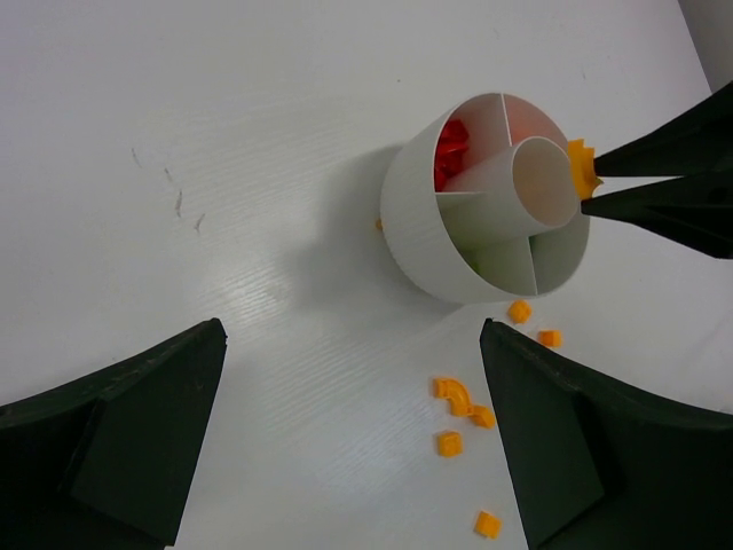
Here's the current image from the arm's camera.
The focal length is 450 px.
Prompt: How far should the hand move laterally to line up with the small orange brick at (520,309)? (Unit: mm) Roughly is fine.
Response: 146 mm right

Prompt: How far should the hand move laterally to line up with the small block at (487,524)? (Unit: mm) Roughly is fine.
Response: 103 mm right

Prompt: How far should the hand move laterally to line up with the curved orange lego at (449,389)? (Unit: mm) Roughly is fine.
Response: 72 mm right

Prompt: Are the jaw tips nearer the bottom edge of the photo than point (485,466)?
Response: no

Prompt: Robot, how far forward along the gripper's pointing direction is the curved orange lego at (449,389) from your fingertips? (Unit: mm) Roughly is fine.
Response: 84 mm

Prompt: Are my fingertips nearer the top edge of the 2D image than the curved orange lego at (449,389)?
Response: yes

